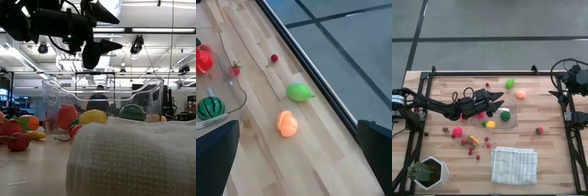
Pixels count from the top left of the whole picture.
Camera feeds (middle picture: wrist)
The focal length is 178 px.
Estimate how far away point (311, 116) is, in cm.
49.1
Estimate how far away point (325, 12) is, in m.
2.303
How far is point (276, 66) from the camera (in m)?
0.562
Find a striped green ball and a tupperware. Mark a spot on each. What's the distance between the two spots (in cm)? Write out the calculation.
Striped green ball: at (211, 109), depth ≈ 37.1 cm
Tupperware: at (236, 89), depth ≈ 49.4 cm
Difference in the image plane ≈ 5.0 cm
Depth difference = 49.4 - 37.1 = 12.3 cm
Total distance = sqrt(difference in the image plane^2 + depth difference^2) = sqrt(5.0^2 + 12.3^2) = 13.3 cm
